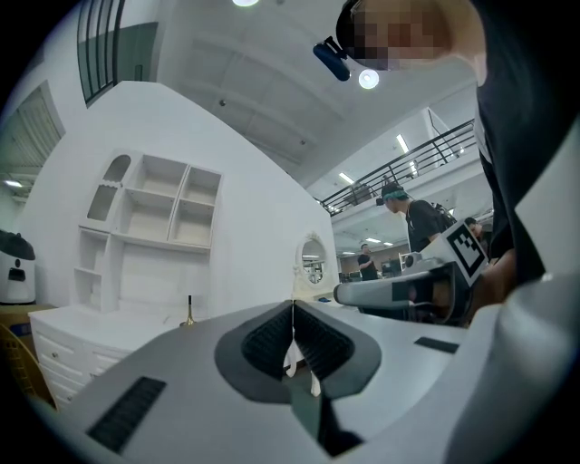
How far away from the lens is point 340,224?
14.086 feet

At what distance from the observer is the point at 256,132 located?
423.1 centimetres

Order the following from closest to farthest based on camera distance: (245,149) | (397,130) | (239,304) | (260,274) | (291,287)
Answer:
(239,304), (260,274), (291,287), (245,149), (397,130)

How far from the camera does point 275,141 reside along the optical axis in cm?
466.5

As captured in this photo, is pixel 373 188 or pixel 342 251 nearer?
pixel 373 188

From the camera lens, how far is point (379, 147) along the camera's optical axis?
12.540ft

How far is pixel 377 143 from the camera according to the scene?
3704 millimetres

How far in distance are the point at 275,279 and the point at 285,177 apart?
1382 millimetres

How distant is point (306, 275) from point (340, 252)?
5277mm

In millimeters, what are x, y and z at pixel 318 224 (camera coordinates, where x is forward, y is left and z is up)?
(1968, -407, 99)

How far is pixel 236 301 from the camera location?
3.298 ft

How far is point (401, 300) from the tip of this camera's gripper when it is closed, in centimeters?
9.6

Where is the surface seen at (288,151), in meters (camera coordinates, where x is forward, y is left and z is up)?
(5.116, 0.093, 3.265)

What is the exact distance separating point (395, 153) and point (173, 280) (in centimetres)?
692.1

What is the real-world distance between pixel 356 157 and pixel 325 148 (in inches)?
48.07

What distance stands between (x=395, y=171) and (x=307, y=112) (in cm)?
339.5

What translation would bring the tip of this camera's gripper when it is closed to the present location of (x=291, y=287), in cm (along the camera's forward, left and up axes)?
(125.8, 0.3, -54.6)

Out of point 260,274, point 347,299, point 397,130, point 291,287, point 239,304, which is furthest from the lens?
point 397,130

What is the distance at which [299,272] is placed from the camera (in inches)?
57.04

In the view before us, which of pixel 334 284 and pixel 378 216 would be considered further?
pixel 378 216

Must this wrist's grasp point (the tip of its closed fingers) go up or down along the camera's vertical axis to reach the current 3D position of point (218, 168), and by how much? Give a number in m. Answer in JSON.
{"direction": "up", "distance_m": 0.721}

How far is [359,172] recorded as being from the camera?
4889 millimetres

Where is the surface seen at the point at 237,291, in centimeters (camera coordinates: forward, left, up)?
(104.2, 44.4, -50.7)

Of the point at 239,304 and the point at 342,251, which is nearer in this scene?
the point at 239,304

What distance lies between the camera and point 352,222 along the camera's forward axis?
3.950 meters

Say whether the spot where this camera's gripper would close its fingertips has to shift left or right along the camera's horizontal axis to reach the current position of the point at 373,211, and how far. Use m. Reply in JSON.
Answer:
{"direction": "right", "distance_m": 2.292}

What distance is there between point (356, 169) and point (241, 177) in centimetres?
493.7
